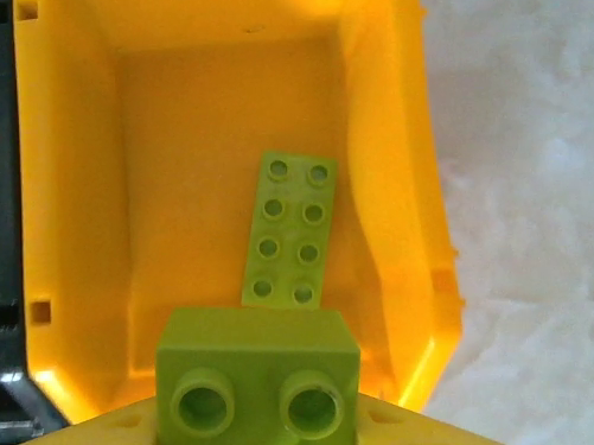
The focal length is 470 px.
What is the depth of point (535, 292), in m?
0.209
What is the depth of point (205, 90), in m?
0.212
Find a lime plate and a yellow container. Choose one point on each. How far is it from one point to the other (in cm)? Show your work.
Lime plate: pixel (288, 233), depth: about 18.8 cm
Yellow container: pixel (69, 191), depth: about 14.2 cm
Difference across the image: about 7.2 cm
Depth difference = 18.8 - 14.2 = 4.6 cm
Distance = sqrt(difference across the image^2 + depth difference^2) = sqrt(7.2^2 + 4.6^2) = 8.5 cm
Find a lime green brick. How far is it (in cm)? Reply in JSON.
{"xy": [259, 417], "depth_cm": 7.1}
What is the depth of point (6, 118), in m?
0.135
